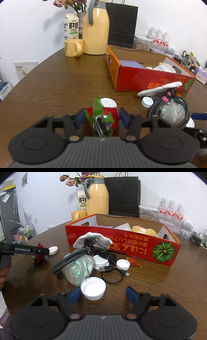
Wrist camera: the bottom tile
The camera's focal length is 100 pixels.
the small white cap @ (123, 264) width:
1.2 in.
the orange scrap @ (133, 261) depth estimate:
8.5 in.
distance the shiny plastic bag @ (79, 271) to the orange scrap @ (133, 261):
5.0 in.
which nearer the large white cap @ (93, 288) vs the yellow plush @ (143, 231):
The large white cap.
